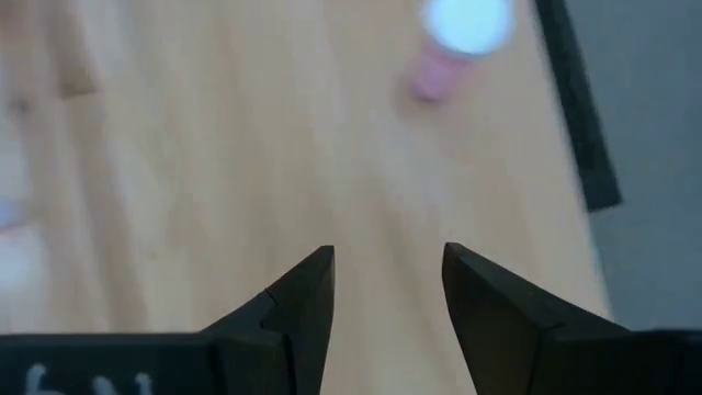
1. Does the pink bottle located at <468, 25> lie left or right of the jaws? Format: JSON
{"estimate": "right"}
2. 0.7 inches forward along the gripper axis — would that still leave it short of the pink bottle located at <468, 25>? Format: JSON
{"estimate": true}
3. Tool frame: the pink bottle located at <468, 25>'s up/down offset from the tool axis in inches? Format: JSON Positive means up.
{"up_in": 2.7}
